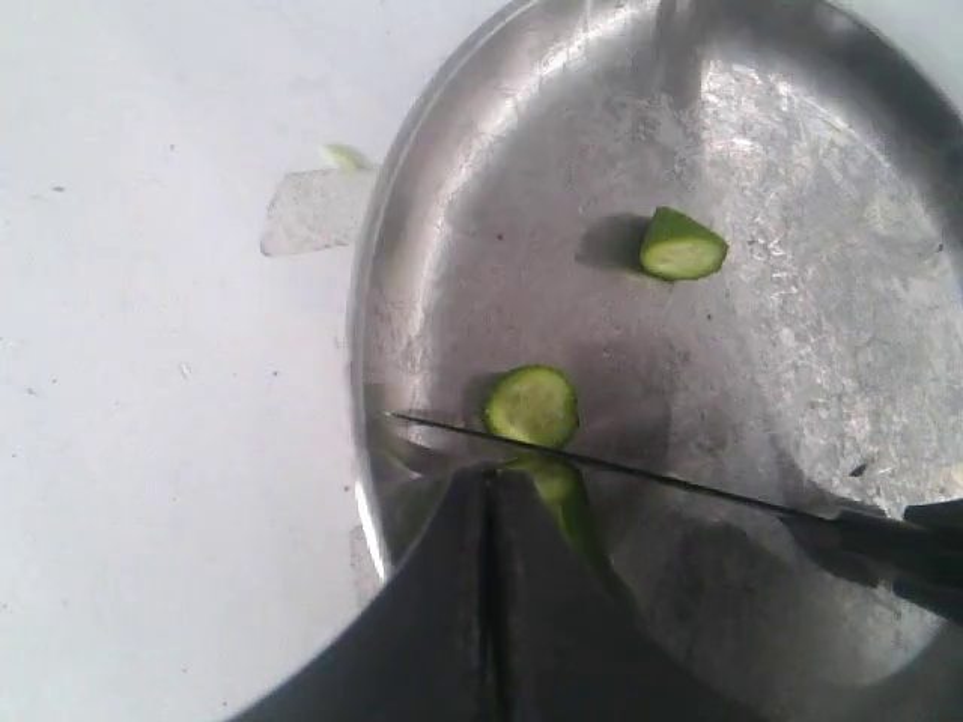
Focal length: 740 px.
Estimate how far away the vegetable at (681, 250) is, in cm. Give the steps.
Real size ≈ 2.2 cm
Edges: (646, 235), (720, 268)
Size in pixels = √((720 - 646)² + (268 - 235)²) = 81 px
Distance = focal length · real size / size in pixels = 740 · 2.2 / 81 = 20.1 cm
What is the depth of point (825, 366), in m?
0.232
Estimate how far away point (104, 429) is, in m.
0.161
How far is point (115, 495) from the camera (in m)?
0.160
